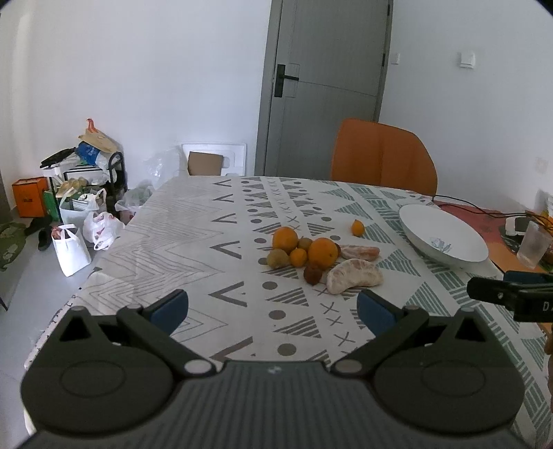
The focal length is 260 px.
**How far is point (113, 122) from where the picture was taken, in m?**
Point (113, 122) sits about 1.488 m away.

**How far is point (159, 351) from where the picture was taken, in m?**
Point (159, 351) sits about 0.063 m away.

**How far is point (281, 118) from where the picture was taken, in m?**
Point (281, 118) sits about 1.663 m away.

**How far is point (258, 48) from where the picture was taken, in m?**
Point (258, 48) sits about 1.391 m away.

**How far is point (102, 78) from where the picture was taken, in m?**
Point (102, 78) sits about 1.296 m away.

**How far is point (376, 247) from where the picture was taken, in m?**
Point (376, 247) sits about 0.389 m away.

